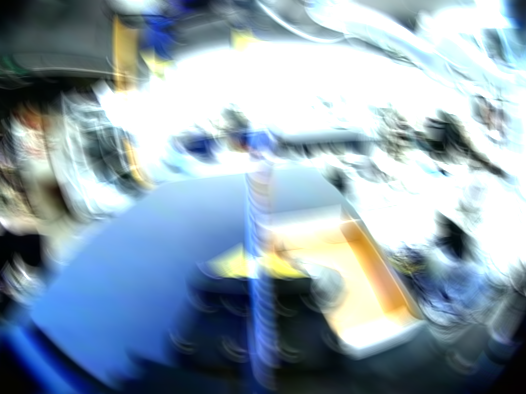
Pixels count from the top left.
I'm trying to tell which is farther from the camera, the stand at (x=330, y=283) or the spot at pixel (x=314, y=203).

The spot at pixel (x=314, y=203) is further.

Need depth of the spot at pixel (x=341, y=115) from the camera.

Estimated at 372.8 cm.

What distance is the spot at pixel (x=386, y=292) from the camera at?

I'd say 16.1 cm.

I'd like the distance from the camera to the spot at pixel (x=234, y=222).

Approximately 36.4 cm.

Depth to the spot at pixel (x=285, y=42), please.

Somewhere near 345.1 cm.

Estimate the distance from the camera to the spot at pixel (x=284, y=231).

Close to 28.0 cm.

